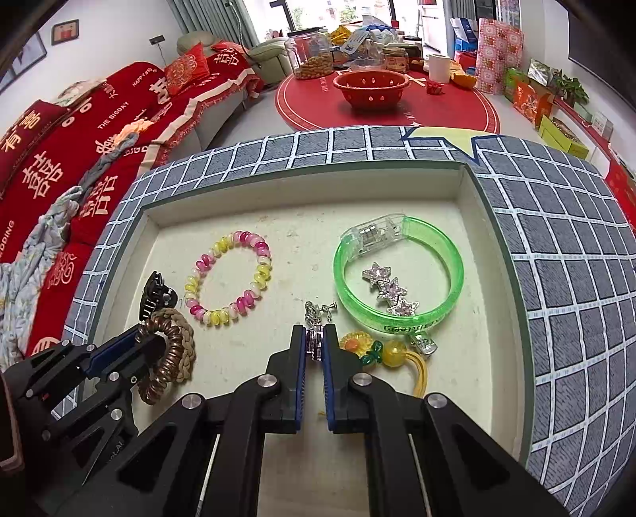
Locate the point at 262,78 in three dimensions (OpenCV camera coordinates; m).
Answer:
(-0.438, -1.717, 1.642)

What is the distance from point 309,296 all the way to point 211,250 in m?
0.085

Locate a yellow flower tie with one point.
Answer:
(374, 350)

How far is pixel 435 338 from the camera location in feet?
0.386

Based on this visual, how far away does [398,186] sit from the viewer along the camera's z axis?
6.17 inches

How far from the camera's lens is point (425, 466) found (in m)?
0.047

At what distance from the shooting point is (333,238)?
16.3 centimetres

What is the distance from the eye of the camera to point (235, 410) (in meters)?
0.060

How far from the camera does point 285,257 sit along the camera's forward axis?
0.163 m

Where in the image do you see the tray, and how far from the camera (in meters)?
(302, 187), 0.170 meters

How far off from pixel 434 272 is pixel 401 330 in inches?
1.95

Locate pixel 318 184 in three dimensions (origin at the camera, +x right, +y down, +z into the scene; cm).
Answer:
(0.5, -6.2, 16.6)

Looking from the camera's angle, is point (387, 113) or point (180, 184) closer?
point (180, 184)

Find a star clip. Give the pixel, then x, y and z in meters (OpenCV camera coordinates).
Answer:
(392, 294), at (0.044, 0.013, 0.129)

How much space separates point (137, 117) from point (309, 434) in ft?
6.082

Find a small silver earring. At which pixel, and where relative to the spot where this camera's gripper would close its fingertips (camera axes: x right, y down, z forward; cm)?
(316,322), offset (0.2, -0.8, 0.4)

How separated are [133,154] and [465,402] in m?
1.187

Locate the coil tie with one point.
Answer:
(159, 374)

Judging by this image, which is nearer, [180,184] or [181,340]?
[181,340]

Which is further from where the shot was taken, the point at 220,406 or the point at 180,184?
the point at 180,184

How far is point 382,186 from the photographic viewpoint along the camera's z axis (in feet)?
0.521

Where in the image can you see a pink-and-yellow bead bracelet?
[229, 278]

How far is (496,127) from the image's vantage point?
37.3cm
